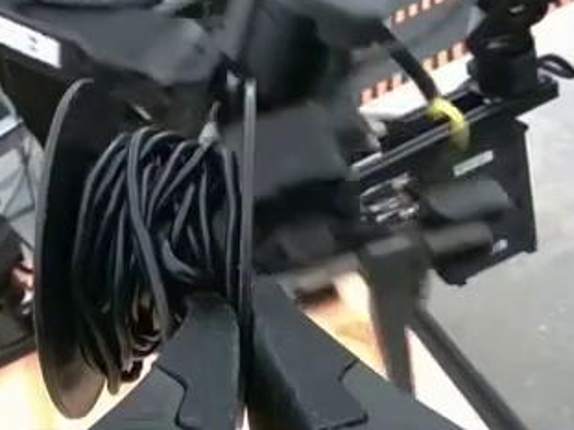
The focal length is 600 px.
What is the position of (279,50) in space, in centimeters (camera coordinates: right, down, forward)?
(-0.4, -7.7, 28.4)

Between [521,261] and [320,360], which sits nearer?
[320,360]

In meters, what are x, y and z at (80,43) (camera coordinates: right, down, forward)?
(-0.123, -0.103, 0.342)

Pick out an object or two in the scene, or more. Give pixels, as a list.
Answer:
- round dark puck [61,248]
- cord [168,226]

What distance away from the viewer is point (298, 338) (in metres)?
0.082

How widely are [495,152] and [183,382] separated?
67.5cm

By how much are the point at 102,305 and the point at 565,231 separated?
5.109 feet

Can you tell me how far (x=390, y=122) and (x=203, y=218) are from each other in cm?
64.6

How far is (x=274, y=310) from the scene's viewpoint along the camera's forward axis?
92mm

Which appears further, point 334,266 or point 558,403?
point 558,403

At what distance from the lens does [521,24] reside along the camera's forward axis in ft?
2.049

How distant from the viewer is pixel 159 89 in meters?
0.328

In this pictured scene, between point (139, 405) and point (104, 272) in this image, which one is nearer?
point (139, 405)

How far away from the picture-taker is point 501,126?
68.5cm

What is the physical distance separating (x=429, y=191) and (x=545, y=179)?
43.37 inches

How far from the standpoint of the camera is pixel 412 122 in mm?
715

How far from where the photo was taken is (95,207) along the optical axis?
0.110 meters

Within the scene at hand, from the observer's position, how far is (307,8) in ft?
0.900
